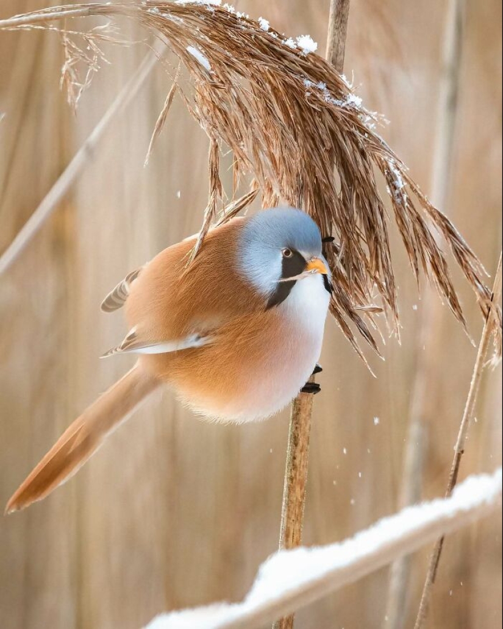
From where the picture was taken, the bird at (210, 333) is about 35 cm away.
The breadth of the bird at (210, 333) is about 7 cm.
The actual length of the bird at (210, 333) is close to 14 cm.
